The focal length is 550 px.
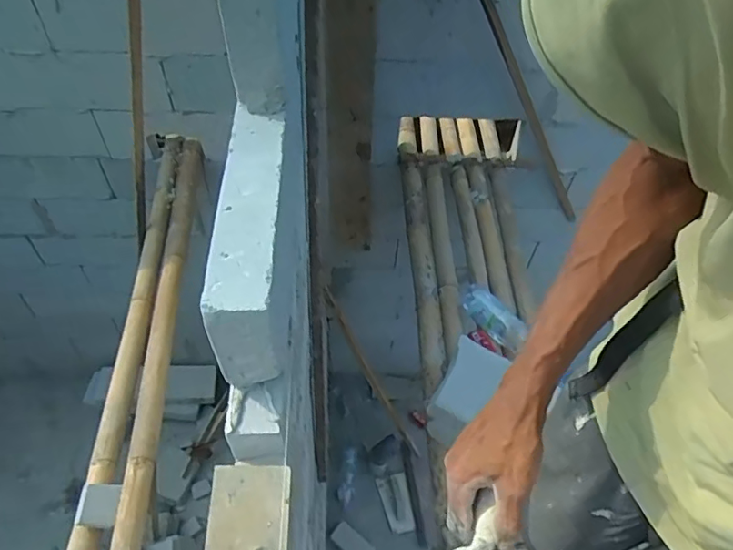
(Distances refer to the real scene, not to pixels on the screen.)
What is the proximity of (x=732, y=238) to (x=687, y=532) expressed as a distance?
1.289 ft

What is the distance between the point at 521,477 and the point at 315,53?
2.927 ft

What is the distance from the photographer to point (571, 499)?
68.1 centimetres

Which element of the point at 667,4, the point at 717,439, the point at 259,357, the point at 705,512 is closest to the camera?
the point at 667,4

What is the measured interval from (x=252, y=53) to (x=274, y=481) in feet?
2.052

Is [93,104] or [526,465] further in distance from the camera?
[93,104]

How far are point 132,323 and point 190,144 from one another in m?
0.803

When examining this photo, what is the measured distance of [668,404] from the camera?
1.620ft

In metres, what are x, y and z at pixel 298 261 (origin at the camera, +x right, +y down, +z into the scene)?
(-0.148, -0.029, 1.198)

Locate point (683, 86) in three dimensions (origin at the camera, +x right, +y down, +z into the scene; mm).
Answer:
(143, -85, 247)

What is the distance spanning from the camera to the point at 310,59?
107.4 cm

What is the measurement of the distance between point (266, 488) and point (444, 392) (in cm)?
63.0

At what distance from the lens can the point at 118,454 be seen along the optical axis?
1.334 metres

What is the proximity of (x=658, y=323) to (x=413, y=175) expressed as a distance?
1.460 metres

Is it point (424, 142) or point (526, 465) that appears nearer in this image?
point (526, 465)

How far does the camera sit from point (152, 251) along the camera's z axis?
5.509 feet

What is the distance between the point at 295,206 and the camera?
3.743 feet

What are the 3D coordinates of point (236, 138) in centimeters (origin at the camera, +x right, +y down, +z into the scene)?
(-18.2, -19.1, 76.8)

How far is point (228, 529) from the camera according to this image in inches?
27.09

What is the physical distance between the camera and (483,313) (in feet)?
5.012

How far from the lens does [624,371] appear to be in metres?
0.546

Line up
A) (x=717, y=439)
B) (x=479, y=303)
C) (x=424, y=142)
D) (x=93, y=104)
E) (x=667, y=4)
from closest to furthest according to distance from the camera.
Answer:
(x=667, y=4), (x=717, y=439), (x=479, y=303), (x=424, y=142), (x=93, y=104)

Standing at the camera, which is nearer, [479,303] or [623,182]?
[623,182]
